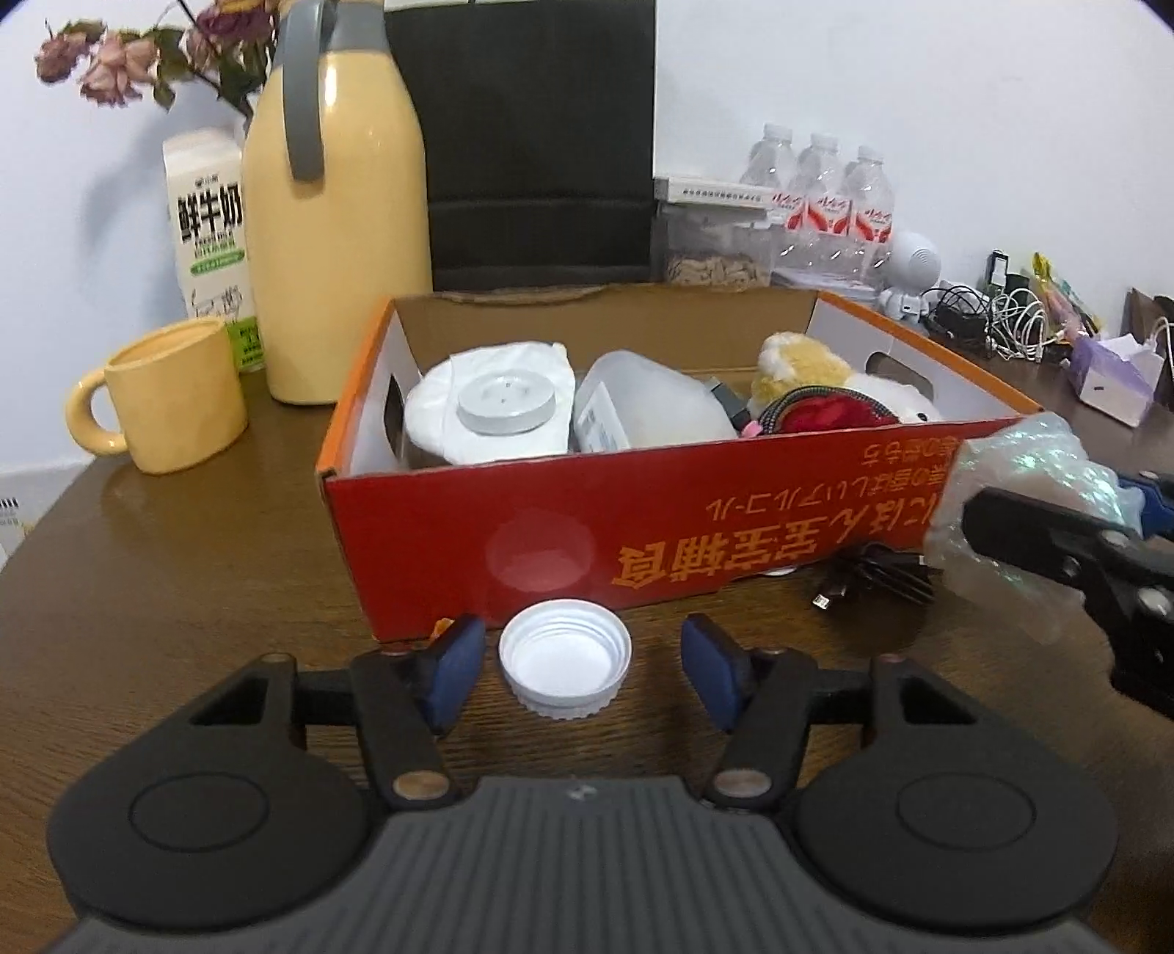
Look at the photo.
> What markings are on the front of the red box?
It has upside-down Chinese and Japanese writing in orange-yellow.
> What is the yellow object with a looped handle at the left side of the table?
A mug
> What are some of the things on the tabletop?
There is a mug, a large jug, a milk carton, an open box, a cap, some water bottles and a tangle of cables.
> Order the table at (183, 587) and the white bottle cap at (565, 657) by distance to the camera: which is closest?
Between the table at (183, 587) and the white bottle cap at (565, 657), the lens is nearest to the white bottle cap.
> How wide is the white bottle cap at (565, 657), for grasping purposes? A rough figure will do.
Edge to edge, the white bottle cap at (565, 657) spans 4 cm.
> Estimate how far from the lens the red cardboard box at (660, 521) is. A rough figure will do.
The red cardboard box at (660, 521) appears at a camera distance of 17 cm.
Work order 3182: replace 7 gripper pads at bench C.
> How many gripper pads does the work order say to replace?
7 gripper pads
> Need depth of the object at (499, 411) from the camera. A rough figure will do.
The object at (499, 411) is at a depth of 21 cm.
